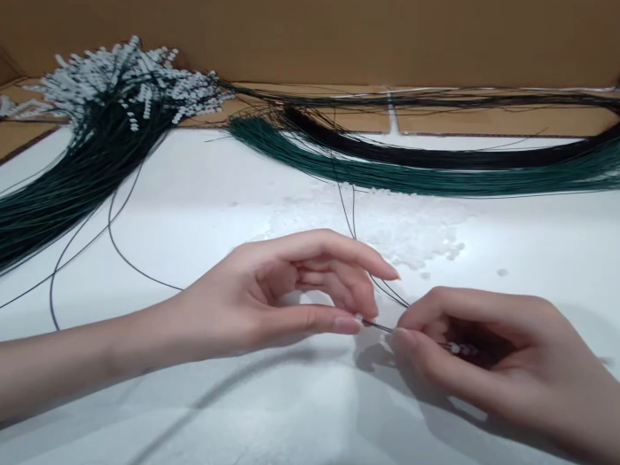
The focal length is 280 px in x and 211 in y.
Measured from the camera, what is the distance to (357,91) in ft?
1.347

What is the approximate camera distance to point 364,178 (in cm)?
27.1

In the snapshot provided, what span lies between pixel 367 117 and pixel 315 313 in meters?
0.338

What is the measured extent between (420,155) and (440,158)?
0.022m

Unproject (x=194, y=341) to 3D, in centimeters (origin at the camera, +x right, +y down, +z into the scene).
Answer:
(-5.1, 6.5, 13.2)

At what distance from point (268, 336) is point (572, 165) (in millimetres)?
348

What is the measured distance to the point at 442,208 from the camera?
0.240 meters

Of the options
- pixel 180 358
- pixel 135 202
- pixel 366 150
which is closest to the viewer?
pixel 180 358

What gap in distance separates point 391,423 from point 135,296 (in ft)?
0.613

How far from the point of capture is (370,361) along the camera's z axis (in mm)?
165

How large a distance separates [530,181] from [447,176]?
0.268 feet

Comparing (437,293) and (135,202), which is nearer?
(437,293)

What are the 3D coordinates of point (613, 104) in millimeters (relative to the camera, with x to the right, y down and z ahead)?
(408, -229, 336)

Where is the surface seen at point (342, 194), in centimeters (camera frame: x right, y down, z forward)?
(3.0, -4.6, 25.1)

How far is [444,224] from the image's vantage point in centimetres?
22.7

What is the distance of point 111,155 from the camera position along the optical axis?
29.9cm

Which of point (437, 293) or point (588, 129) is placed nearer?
point (437, 293)

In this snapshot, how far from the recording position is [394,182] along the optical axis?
0.265 meters

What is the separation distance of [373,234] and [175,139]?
28.9 centimetres

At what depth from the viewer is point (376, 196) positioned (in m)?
0.258

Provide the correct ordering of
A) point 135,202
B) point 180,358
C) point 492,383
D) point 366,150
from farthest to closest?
point 366,150 > point 135,202 > point 180,358 > point 492,383

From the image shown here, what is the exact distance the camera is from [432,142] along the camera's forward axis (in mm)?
314
